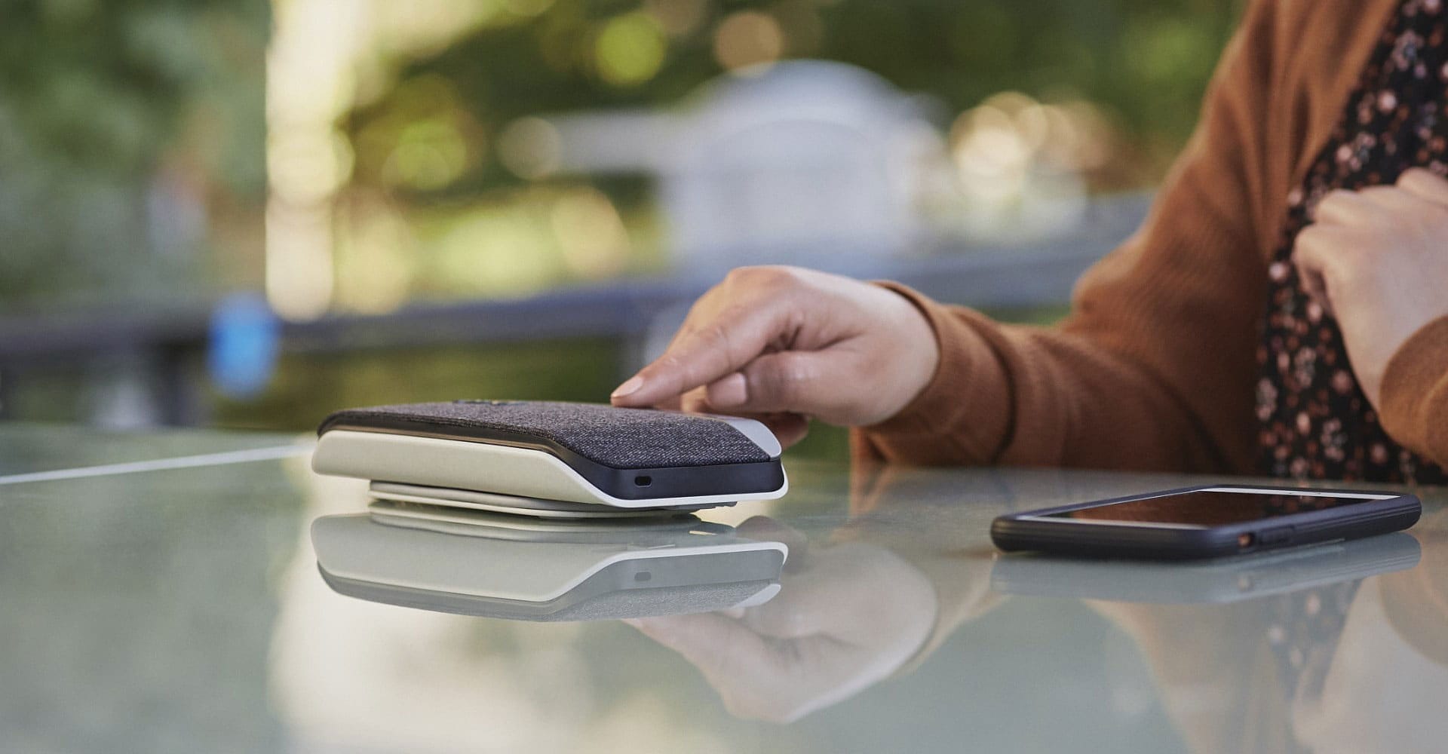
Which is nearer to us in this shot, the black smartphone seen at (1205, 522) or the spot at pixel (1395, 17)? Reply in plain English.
The black smartphone seen at (1205, 522).
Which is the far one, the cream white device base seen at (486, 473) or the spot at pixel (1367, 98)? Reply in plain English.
Probably the spot at pixel (1367, 98).
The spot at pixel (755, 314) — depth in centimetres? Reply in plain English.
Somewhere near 100.8 cm.
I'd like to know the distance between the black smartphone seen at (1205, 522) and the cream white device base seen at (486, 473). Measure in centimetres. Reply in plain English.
Approximately 24.6 cm.
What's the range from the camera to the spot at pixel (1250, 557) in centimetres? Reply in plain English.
Roughly 73.0 cm.
